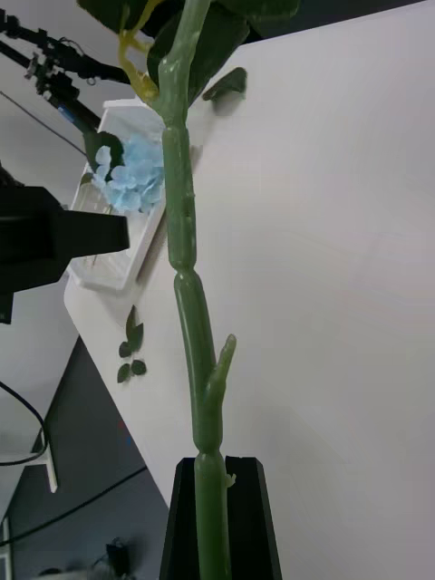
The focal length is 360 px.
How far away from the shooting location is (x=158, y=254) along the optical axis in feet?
2.33

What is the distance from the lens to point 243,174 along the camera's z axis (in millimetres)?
560

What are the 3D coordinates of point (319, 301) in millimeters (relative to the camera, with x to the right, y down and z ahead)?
(121, 12, 405)

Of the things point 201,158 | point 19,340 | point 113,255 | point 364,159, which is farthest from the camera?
point 19,340

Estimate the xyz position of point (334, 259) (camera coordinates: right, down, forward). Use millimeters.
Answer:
(138, -36, 402)

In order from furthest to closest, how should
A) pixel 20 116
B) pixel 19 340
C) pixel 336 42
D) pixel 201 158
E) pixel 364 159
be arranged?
pixel 19 340 → pixel 20 116 → pixel 201 158 → pixel 336 42 → pixel 364 159

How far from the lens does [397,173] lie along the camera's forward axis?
0.37m

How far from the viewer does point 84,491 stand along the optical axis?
91.46 inches

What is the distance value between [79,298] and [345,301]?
0.81 metres

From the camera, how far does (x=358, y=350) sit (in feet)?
1.18

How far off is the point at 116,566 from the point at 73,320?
1.49 meters

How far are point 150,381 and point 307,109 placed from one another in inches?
19.59

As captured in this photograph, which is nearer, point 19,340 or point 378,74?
point 378,74

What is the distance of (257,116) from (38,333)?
2.62 metres

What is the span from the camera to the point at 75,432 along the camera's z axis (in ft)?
8.60

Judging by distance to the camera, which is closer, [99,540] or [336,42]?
[336,42]

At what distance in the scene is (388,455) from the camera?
0.32 m

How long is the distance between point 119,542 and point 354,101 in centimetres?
228.2

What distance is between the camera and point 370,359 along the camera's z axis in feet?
1.14

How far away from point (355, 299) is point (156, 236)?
0.46 m

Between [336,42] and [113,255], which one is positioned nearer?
[336,42]

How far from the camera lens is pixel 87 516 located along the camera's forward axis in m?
2.23

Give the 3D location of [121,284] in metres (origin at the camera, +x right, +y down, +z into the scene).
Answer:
(-0.183, -0.014, 0.719)
